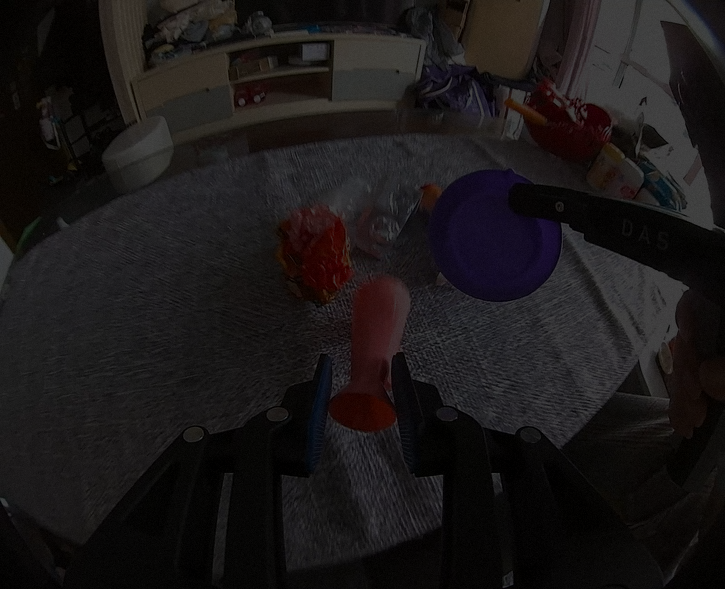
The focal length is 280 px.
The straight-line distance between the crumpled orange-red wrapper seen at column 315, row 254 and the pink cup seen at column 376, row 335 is 72 millimeters.
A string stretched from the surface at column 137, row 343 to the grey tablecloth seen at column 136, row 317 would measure 24 millimeters.
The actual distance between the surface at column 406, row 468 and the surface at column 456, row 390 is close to 60 millimeters.
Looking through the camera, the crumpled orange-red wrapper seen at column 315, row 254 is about 168 millimeters away.
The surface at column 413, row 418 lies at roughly 77 millimeters from the camera.
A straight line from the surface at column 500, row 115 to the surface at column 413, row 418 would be 1838 millimeters long.
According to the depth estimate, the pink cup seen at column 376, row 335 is 121 millimeters from the camera.
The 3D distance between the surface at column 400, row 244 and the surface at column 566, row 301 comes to 172 millimeters.
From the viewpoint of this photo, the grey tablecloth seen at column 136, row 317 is 173 millimeters away.
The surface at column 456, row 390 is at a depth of 168 millimeters.
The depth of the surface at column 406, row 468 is 139 millimeters.
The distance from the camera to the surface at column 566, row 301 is 217 millimeters.
